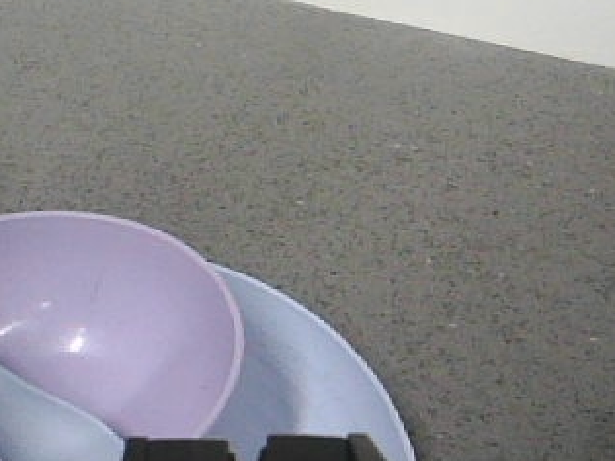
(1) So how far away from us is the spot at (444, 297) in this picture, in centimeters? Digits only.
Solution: 42.4
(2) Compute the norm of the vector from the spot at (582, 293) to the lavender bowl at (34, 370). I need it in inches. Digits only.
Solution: 9.4
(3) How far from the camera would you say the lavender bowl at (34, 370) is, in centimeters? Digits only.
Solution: 34.7
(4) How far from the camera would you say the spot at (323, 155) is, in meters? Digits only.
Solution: 0.507
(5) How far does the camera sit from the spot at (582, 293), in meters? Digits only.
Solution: 0.435
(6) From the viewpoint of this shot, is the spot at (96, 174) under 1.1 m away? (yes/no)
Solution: Yes.
